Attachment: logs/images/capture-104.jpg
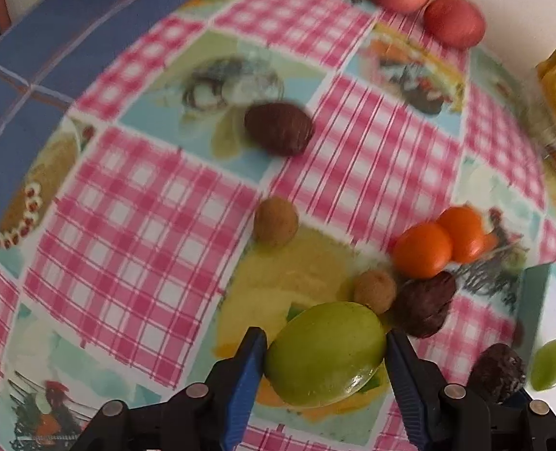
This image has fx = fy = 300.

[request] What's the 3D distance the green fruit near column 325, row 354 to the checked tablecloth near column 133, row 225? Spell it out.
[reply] thirteen centimetres
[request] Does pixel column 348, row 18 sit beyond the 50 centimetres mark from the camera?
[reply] no
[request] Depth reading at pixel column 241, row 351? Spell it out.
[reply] ten centimetres
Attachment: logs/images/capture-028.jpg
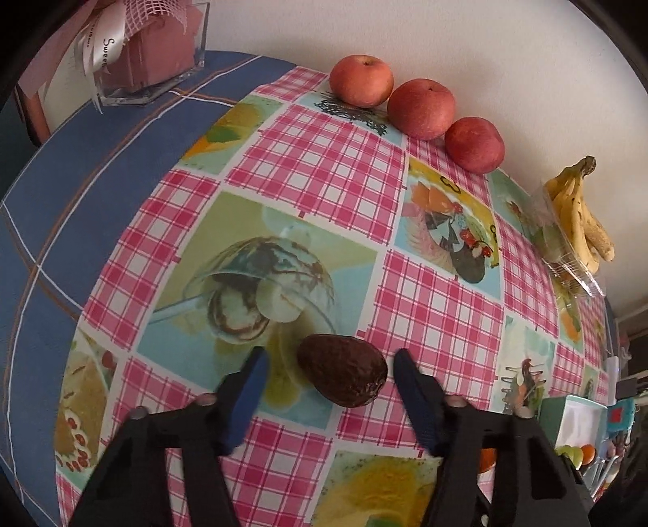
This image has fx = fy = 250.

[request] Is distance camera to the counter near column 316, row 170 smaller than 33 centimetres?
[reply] yes
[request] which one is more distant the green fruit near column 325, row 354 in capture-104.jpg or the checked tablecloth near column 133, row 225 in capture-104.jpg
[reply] the checked tablecloth
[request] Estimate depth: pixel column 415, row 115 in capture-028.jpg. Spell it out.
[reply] twenty centimetres
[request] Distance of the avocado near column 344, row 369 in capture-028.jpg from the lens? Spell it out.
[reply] eleven centimetres
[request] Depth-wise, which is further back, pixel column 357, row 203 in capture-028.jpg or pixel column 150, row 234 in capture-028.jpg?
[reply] pixel column 357, row 203 in capture-028.jpg
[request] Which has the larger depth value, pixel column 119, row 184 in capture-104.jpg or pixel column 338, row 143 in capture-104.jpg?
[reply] pixel column 338, row 143 in capture-104.jpg
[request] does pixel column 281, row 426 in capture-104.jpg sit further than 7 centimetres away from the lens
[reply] yes
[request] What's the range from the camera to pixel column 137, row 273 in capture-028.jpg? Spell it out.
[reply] twelve centimetres
